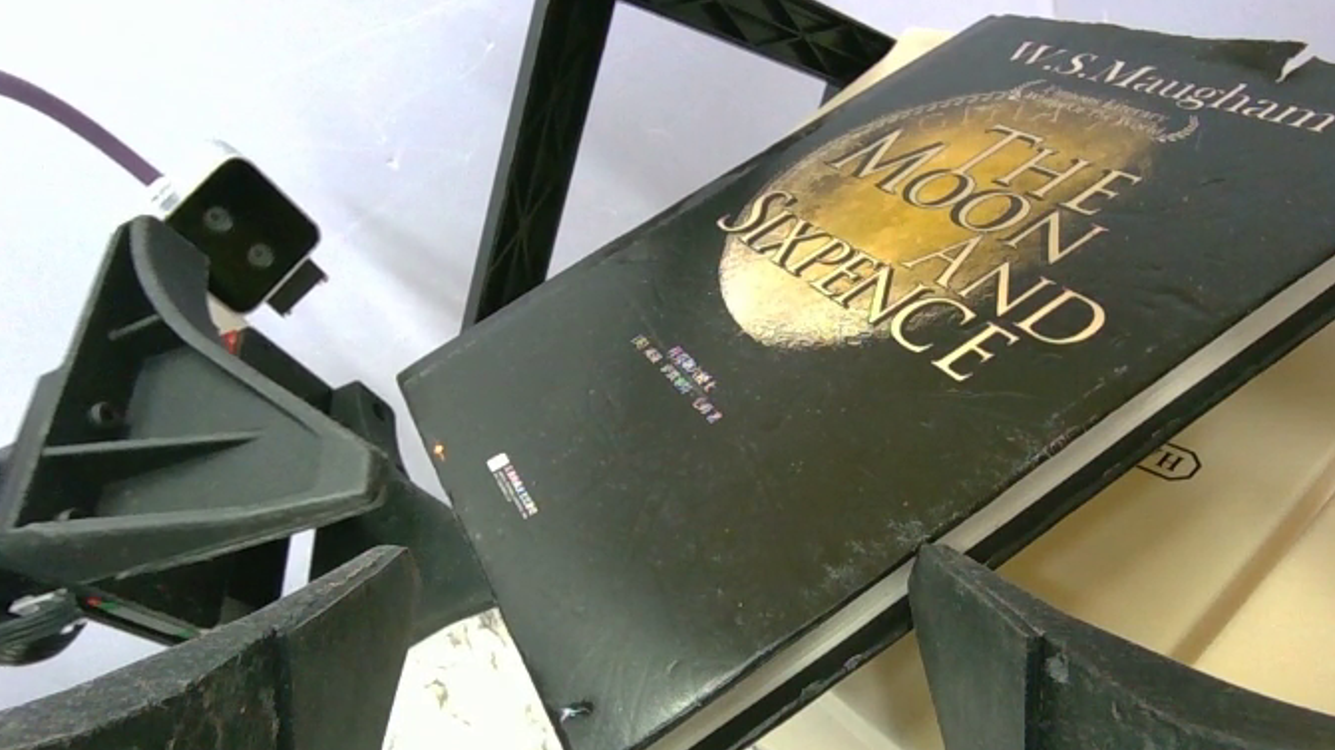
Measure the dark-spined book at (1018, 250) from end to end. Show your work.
True size ≈ 21.2 cm
Edges: (502, 609), (1298, 56)
Size in the image = √((1298 − 502)² + (609 − 56)²) = 969 px
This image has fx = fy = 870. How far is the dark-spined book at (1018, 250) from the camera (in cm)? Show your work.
Depth = focal length × true size ÷ size in the image = 870 × 21.2 ÷ 969 = 19.0 cm
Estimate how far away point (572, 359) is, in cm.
21.3
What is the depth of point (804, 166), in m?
0.236
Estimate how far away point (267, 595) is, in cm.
25.2
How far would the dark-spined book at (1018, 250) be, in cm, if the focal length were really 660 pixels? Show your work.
Depth = focal length × true size ÷ size in the image = 660 × 21.2 ÷ 969 = 14.4 cm
